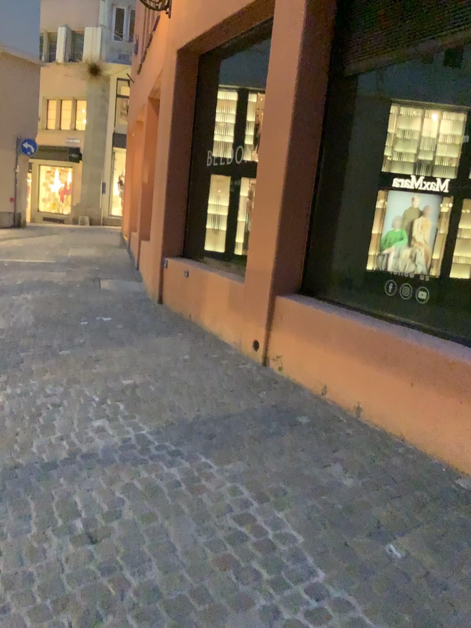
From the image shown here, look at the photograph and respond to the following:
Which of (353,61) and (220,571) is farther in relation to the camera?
(353,61)

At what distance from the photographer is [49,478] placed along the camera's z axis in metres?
2.57

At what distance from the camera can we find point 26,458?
9.08ft

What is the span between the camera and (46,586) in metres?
1.85

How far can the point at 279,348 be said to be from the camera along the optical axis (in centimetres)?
450

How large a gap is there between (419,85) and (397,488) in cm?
258

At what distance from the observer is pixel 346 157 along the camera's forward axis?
4.20 m

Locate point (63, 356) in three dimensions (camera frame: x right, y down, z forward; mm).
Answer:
(-1500, 427, 4594)

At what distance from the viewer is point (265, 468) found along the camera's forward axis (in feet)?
9.10

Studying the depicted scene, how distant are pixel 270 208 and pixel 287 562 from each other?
3075 millimetres

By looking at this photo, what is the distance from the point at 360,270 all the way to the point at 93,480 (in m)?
2.49

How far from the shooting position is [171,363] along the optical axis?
4551 millimetres

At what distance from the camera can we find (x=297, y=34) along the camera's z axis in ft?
14.2

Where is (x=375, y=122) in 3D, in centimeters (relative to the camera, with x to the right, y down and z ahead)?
(104, -137, 388)

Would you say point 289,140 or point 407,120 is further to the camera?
point 289,140

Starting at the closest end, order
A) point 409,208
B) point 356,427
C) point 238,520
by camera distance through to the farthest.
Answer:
point 238,520 → point 356,427 → point 409,208

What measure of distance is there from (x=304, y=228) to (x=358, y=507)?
2.70m

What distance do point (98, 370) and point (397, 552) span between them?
280cm

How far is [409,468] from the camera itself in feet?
9.30

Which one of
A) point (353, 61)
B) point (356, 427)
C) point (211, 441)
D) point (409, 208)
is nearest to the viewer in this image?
point (211, 441)

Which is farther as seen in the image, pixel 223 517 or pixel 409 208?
pixel 409 208

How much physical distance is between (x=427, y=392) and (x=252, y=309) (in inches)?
81.1

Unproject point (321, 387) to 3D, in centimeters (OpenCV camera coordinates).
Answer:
(66, 61, 396)
